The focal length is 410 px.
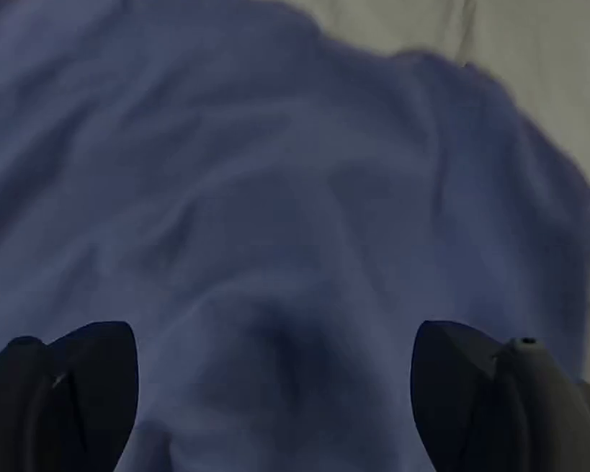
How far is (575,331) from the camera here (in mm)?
177

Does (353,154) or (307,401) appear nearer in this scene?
(307,401)

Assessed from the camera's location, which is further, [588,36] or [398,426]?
[588,36]

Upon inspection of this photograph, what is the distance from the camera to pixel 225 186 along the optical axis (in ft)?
0.66

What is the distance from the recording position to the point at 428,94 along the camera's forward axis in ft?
0.79

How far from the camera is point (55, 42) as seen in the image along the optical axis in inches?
9.60

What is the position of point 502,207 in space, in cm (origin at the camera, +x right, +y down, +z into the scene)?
(11.4, -1.2, 20.8)

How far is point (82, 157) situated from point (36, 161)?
2.8 centimetres

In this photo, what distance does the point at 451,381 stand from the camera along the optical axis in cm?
9.5

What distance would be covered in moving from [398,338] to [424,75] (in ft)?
0.57

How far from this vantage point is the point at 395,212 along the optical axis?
0.20 m

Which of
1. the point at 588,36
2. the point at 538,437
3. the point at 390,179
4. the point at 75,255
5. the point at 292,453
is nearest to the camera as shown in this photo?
the point at 538,437

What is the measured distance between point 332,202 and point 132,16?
216mm

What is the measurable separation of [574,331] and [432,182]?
0.11 metres

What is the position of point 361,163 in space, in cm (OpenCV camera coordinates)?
(3.6, -3.8, 21.7)

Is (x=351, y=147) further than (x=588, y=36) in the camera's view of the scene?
No

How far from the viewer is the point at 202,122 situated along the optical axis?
8.66 inches

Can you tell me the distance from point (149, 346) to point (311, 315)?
0.07 m

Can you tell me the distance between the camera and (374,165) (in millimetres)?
217

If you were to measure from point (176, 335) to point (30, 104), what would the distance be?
17.4cm

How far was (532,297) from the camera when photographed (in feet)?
0.61

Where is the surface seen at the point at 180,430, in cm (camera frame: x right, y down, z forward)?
(-4.2, 7.6, 14.4)

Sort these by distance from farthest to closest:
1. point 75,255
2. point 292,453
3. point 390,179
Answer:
point 390,179 → point 75,255 → point 292,453
